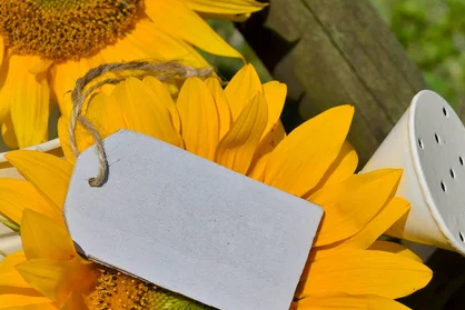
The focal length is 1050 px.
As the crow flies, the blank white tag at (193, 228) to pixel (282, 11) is 186mm.
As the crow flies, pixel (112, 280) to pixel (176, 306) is 27mm.
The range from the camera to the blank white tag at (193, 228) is 385mm.
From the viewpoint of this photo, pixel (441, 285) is 579mm away.
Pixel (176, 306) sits 406mm from the camera.
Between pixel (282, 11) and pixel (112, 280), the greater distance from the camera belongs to pixel (282, 11).
